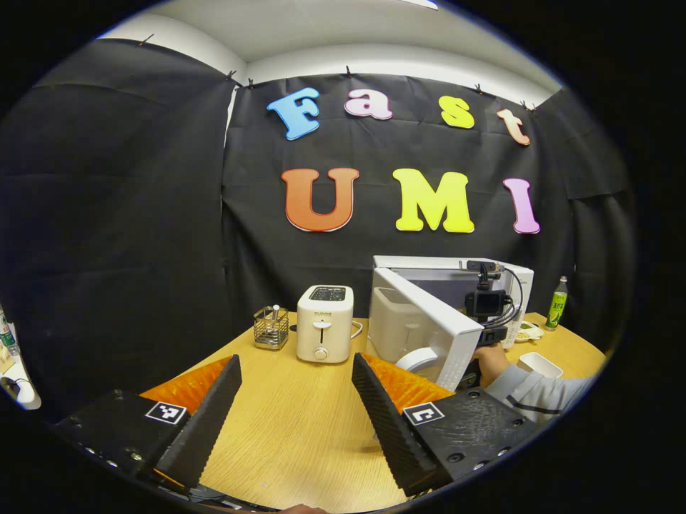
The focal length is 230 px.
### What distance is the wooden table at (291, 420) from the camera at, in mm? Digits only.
265

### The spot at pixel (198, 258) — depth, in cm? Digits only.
74.6

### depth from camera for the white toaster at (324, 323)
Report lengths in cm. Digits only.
45.6

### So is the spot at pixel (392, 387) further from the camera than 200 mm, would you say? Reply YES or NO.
NO

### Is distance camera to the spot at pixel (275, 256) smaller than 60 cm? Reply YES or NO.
NO

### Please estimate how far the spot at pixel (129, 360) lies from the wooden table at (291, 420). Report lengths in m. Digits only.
0.686

